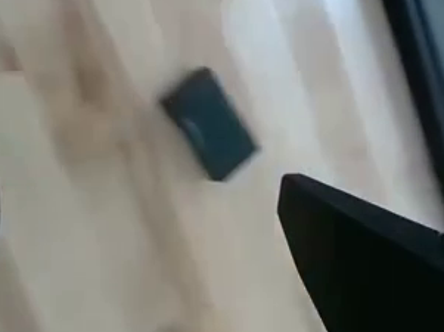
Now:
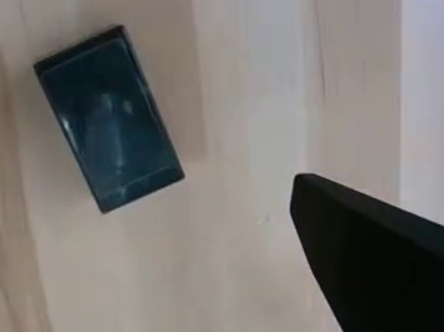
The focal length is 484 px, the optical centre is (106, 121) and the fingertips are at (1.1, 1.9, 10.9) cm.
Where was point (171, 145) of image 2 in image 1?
[248, 134]
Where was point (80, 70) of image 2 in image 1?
[191, 95]
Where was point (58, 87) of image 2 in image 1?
[181, 108]
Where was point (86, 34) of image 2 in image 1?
[184, 76]
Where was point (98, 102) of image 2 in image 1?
[204, 114]
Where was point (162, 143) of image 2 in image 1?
[244, 131]
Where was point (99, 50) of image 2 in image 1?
[201, 82]
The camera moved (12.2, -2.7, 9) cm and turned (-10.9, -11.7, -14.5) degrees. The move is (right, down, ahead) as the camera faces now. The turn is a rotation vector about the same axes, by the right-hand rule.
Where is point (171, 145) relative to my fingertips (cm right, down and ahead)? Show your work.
Match in image 1: (248, 134)
Lens distortion: small
Corrected for the turn = (248, 134) rotated by (10.9, 11.7, 14.5) degrees = (368, 91)
Shift in x = 368 - 171 = 197 px
Pixels from centre = 368 - 106 = 262 px
Depth = (focal length * move right - pixels from centre * move ahead) / shift = (484 * 12.2 - 262 * 9) / 197 = (5904.8 - 2358) / 197 = 3546.8 / 197 = 18.0 cm
Right of the camera = (x - centre x) * depth / focal length = (171 - 106) * 18.0 / 484 = 2.4 cm
Down from the camera = (y - centre y) * depth / focal length = (145 - 121) * 18.0 / 484 = 0.9 cm
From the fingertips = (right, down, depth) - fingertips = (2.4, 0.9, 18.0) - (1.1, 1.9, 10.9) = (1.3, -1.0, 7.1) cm
Would closing now pinch that exact spot? no
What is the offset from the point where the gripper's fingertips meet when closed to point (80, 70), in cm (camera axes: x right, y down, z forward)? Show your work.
Match in image 1: (191, 95)
Lens distortion: small
Corrected for the turn = (191, 95) rotated by (10.9, 11.7, 14.5) degrees = (318, 34)
Shift in x = 318 - 80 = 238 px
Pixels from centre = 318 - 106 = 212 px
Depth = (focal length * move right - pixels from centre * move ahead) / shift = (484 * 12.2 - 212 * 9) / 238 = (5904.8 - 1908) / 238 = 3996.8 / 238 = 16.8 cm
Right of the camera = (x - centre x) * depth / focal length = (80 - 106) * 16.8 / 484 = -0.9 cm
Down from the camera = (y - centre y) * depth / focal length = (70 - 121) * 16.8 / 484 = -1.8 cm
From the fingertips = (right, down, depth) - fingertips = (-0.9, -1.8, 16.8) - (1.1, 1.9, 10.9) = (-2.0, -3.7, 5.9) cm
Would closing now pinch that exact spot? no
